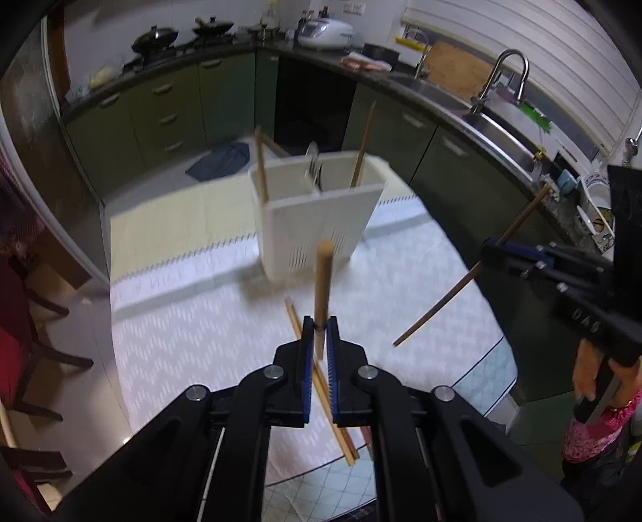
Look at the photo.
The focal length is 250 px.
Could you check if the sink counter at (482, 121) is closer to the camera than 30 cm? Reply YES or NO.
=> NO
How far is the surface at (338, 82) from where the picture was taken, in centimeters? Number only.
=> 90.0
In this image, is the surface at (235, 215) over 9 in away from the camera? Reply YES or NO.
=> YES
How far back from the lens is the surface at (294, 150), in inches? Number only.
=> 58.1
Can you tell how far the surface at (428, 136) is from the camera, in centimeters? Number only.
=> 74.7
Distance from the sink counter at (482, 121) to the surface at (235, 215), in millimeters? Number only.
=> 1100
